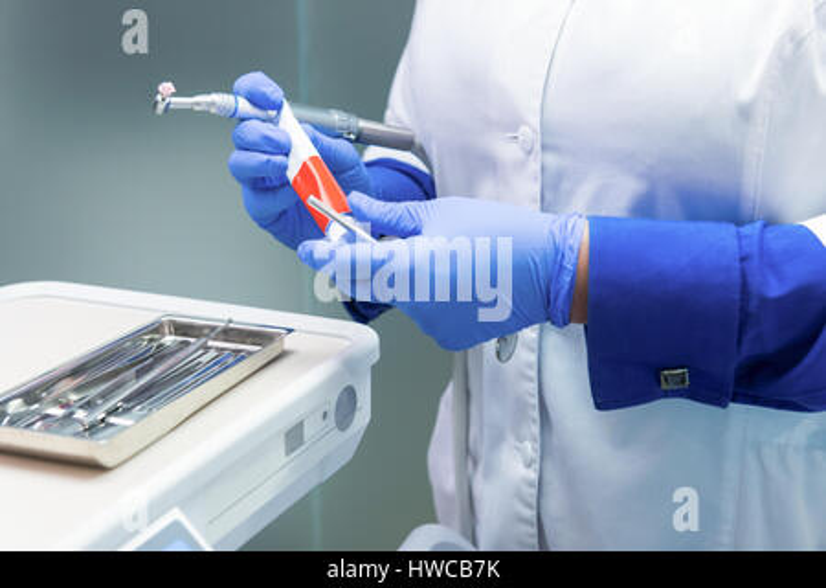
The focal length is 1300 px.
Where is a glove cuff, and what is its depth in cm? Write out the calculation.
Pixel: (564, 265)
Edges: (558, 326), (568, 215)
Size in the image = sqrt((568 - 558)^2 + (326 - 215)^2) = 111 px
Real size: about 6.8 cm
Depth = focal length * real size / size in the image = 1300 * 6.8 / 111 = 79.6 cm
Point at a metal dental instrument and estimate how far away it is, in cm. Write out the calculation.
Pixel: (303, 113)
Edges: (156, 94), (421, 146)
Size in the image = sqrt((421 - 156)^2 + (146 - 94)^2) = 270 px
Real size: about 18.9 cm
Depth = focal length * real size / size in the image = 1300 * 18.9 / 270 = 91.0 cm
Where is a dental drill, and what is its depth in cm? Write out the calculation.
Pixel: (303, 147)
Edges: (162, 83), (424, 160)
Size in the image = sqrt((424 - 162)^2 + (160 - 83)^2) = 273 px
Real size: about 17.3 cm
Depth = focal length * real size / size in the image = 1300 * 17.3 / 273 = 82.4 cm
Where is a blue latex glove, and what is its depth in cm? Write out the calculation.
Pixel: (467, 274)
Edges: (298, 252), (573, 274)
Size in the image = sqrt((573 - 298)^2 + (274 - 252)^2) = 276 px
Real size: about 17.1 cm
Depth = focal length * real size / size in the image = 1300 * 17.1 / 276 = 80.5 cm
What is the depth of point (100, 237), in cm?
104.8
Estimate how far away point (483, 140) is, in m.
0.918
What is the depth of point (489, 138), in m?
0.912
